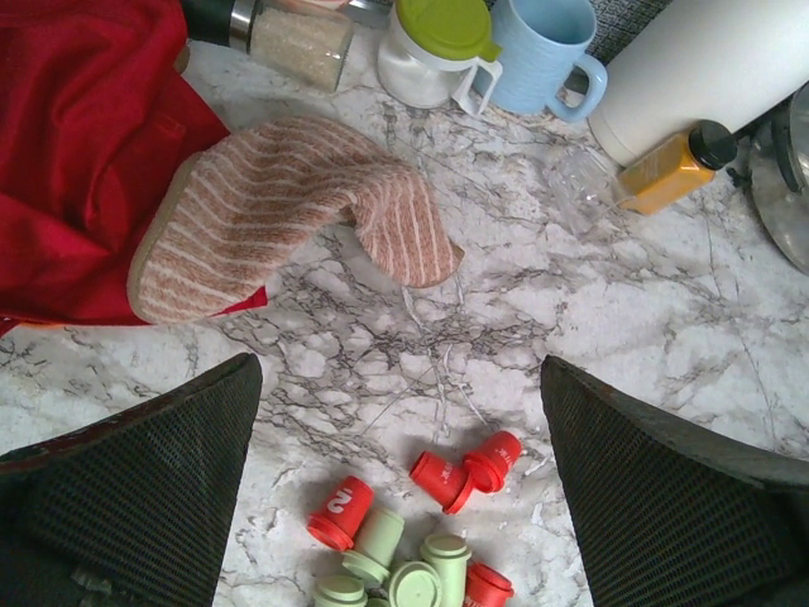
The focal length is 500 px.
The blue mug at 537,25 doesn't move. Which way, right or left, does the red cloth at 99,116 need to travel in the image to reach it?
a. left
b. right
b
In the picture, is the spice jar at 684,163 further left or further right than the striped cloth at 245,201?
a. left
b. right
b
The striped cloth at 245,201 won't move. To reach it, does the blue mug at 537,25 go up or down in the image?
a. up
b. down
b
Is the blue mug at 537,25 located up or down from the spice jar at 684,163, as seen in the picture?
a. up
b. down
a
